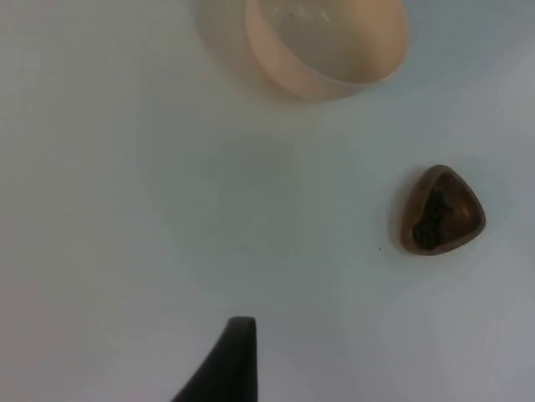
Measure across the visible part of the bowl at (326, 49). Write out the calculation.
Physical size ~ 13.4 cm
Edges: (252, 49), (407, 49)
Size in the image = 407 - 252 = 155 px
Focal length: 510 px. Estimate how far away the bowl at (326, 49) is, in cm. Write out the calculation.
Depth = focal length * physical size / size in the image = 510 * 13.4 / 155 = 44.1 cm
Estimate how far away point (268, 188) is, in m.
0.42
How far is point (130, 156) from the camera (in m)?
0.38
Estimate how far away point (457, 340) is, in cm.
45.0
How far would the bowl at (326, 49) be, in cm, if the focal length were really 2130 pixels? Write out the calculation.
Depth = focal length * physical size / size in the image = 2130 * 13.4 / 155 = 184.1 cm
